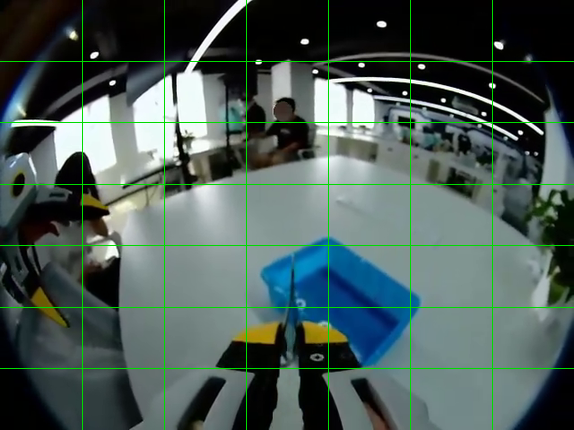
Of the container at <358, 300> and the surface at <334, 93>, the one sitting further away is the surface at <334, 93>.
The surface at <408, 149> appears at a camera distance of one hundred ninety-six centimetres.
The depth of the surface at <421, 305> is twenty-three centimetres.
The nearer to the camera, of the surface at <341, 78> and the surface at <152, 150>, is the surface at <152, 150>.
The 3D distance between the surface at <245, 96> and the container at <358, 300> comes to one hundred seventy-eight centimetres.
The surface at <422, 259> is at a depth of thirty-one centimetres.
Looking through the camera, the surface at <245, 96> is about one hundred thirty-seven centimetres away.
